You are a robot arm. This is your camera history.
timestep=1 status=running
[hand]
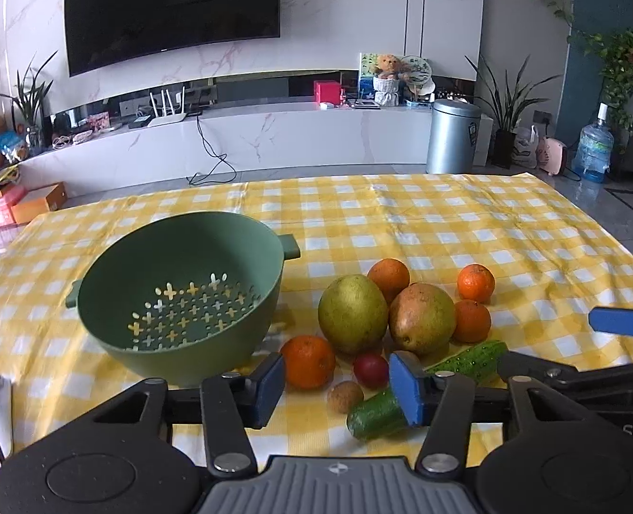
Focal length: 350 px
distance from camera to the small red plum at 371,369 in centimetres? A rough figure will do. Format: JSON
{"estimate_cm": 28}
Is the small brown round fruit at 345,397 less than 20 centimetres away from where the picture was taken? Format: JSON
{"estimate": false}
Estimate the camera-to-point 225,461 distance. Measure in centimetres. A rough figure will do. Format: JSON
{"estimate_cm": 6}
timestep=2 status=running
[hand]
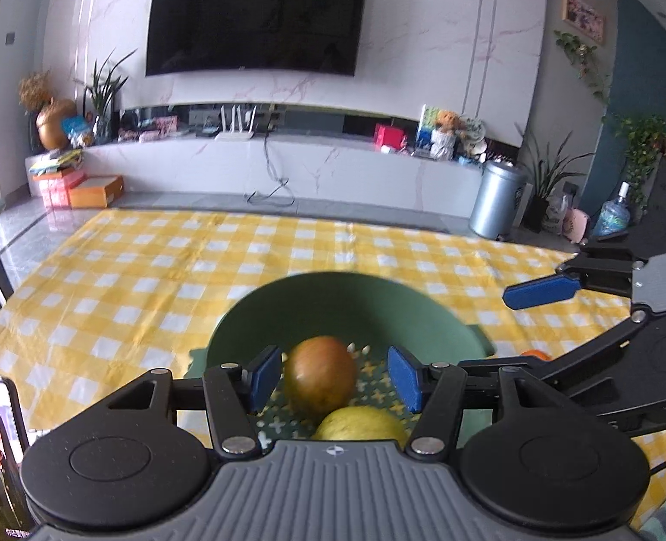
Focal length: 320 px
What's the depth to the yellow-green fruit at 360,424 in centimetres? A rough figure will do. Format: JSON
{"estimate_cm": 18}
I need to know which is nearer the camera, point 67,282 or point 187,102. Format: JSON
{"estimate": "point 67,282"}
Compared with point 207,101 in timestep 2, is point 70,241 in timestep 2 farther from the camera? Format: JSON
{"estimate": false}
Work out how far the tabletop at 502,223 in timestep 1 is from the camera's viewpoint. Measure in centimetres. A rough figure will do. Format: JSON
{"estimate_cm": 52}
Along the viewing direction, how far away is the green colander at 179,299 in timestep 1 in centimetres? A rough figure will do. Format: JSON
{"estimate_cm": 38}
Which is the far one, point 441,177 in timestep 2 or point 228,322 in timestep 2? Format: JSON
{"estimate": "point 441,177 in timestep 2"}
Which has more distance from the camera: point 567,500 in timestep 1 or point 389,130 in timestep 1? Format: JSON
{"estimate": "point 389,130 in timestep 1"}
